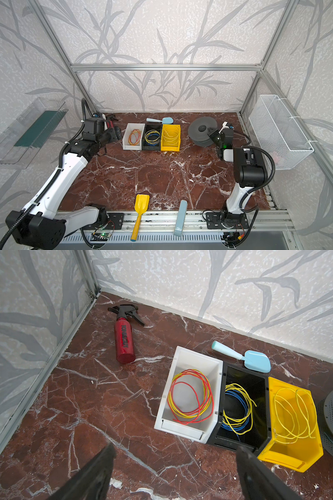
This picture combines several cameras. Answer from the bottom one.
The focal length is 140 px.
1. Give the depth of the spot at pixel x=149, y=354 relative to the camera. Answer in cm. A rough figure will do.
roughly 41 cm
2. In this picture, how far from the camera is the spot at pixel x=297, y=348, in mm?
roughly 522 mm
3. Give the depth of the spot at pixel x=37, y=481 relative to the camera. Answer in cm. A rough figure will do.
roughly 28 cm
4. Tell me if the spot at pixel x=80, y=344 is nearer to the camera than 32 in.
yes
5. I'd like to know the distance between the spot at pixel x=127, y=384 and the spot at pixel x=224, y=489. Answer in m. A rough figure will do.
roughly 0.32 m
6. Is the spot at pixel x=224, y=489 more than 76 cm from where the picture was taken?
no
